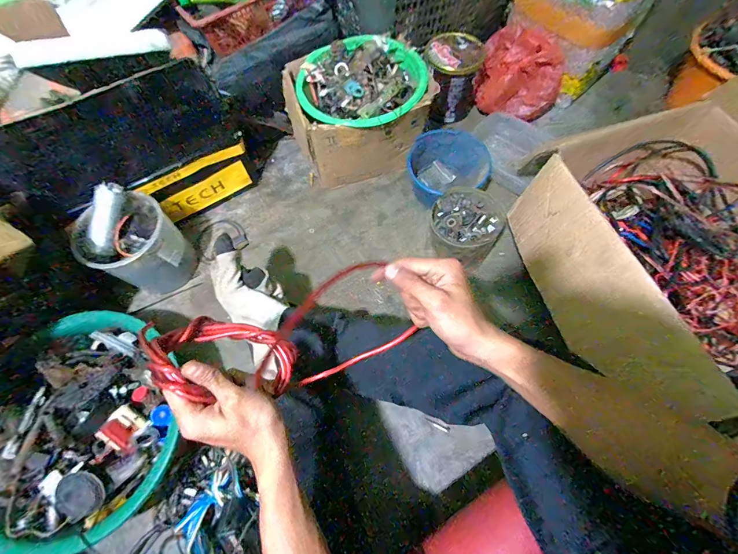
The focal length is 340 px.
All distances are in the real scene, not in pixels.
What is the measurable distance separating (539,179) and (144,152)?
0.790 m

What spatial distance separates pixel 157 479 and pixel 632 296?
32.37 inches

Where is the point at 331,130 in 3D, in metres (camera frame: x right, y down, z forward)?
(-0.076, -0.301, 0.704)

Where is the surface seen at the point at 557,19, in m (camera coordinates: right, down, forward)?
(0.456, -0.621, 0.828)

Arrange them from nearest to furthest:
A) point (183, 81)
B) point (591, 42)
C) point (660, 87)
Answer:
1. point (183, 81)
2. point (591, 42)
3. point (660, 87)

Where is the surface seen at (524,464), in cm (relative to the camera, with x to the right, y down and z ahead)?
(19.6, 23.5, 43.1)

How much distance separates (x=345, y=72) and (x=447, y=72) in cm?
30.2

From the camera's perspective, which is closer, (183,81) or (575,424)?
(575,424)

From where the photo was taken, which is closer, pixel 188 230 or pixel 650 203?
pixel 650 203

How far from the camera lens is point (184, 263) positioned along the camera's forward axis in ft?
2.398

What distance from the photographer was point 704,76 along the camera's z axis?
0.811 meters

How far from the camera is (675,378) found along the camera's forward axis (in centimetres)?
52.2

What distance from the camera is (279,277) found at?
78.8 cm

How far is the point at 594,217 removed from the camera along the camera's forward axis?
0.553m

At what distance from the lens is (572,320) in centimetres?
61.9

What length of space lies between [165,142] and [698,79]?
4.112 ft

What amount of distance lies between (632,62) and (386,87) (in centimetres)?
89.6

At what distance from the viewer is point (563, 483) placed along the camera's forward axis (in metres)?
0.410

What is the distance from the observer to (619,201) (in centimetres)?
71.1

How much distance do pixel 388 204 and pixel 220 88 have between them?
457 millimetres

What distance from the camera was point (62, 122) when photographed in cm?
60.0

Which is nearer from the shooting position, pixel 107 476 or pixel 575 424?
pixel 575 424

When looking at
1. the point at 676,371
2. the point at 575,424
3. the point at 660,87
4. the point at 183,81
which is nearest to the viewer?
the point at 575,424
